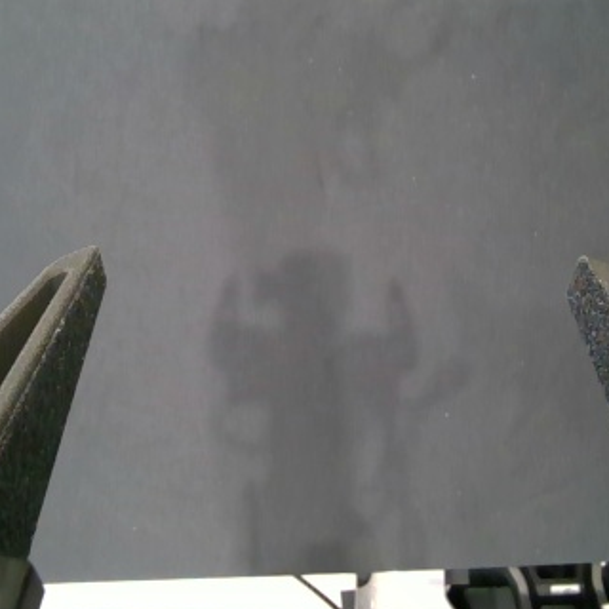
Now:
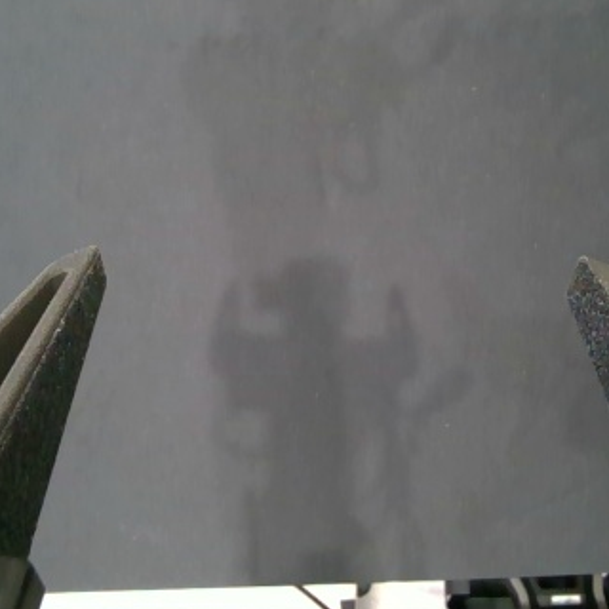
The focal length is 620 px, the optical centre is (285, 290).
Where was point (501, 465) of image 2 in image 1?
[500, 455]
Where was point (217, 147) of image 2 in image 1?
[215, 137]
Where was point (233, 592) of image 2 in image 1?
[232, 583]
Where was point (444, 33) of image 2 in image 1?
[442, 20]
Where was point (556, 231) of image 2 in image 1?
[556, 220]
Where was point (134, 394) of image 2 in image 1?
[132, 386]
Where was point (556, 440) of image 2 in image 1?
[555, 430]
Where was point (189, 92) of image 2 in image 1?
[186, 81]
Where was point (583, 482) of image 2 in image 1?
[582, 471]
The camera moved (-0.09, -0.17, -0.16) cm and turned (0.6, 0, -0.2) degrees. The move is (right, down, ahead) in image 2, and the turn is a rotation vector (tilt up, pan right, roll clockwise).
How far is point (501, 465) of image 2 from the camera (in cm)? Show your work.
Same point in image 1: (500, 455)
Lens distortion: small
Without the rotation = (500, 455) rotated by (-0.6, 0, 0.2) degrees = (500, 463)
Shift in y = 463 - 465 = -2 px, too small to triangulate
Depth: about 41.2 cm
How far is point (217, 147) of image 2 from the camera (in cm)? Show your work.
Same point in image 1: (215, 137)
Lens distortion: small
Without the rotation = (215, 137) rotated by (-0.6, 0, 0.2) degrees = (216, 144)
Shift in y = 144 - 147 = -3 px, too small to triangulate
Depth: about 40.1 cm
